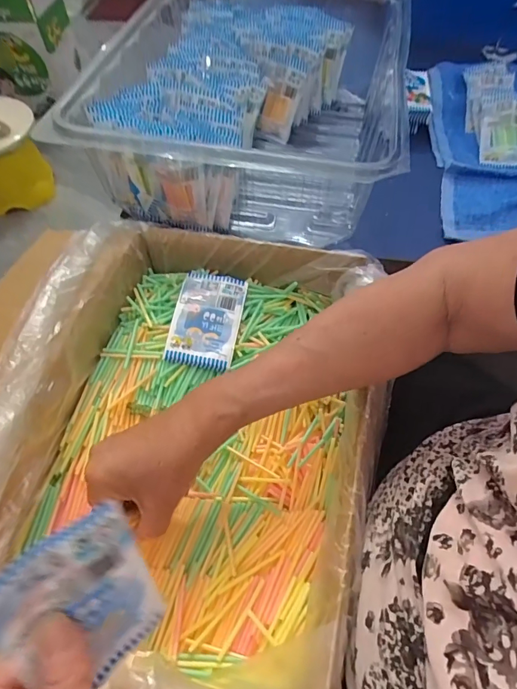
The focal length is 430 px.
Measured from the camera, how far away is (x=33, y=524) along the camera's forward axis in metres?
0.372

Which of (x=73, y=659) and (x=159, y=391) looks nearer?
(x=73, y=659)

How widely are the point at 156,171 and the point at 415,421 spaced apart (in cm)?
39.6

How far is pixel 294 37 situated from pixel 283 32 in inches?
0.81

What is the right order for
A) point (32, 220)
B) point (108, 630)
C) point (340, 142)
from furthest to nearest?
1. point (32, 220)
2. point (340, 142)
3. point (108, 630)

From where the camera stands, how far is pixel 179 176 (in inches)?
18.29

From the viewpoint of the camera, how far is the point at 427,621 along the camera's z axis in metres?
0.238

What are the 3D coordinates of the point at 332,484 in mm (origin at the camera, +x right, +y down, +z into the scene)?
(64, 121, 364)

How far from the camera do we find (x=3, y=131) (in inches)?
56.42

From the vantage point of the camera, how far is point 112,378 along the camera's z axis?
0.443m

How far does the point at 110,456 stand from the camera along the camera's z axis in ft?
1.028

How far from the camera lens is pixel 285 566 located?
34.5 cm

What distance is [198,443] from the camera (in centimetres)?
31.6

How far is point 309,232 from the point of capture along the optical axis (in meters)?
0.516

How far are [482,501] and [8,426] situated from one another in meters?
0.323

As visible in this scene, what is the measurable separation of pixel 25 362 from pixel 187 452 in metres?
0.153

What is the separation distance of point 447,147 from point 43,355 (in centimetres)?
61.7

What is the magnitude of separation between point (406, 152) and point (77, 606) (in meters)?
0.426

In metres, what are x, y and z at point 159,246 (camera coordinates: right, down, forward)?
(-0.110, -0.110, 0.483)

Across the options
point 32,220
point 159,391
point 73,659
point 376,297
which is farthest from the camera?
point 32,220

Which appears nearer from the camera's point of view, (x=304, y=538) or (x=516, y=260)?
(x=516, y=260)

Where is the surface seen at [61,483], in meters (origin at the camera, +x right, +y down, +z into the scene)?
(-0.180, 0.127, 0.396)

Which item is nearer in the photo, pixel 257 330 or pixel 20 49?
pixel 257 330
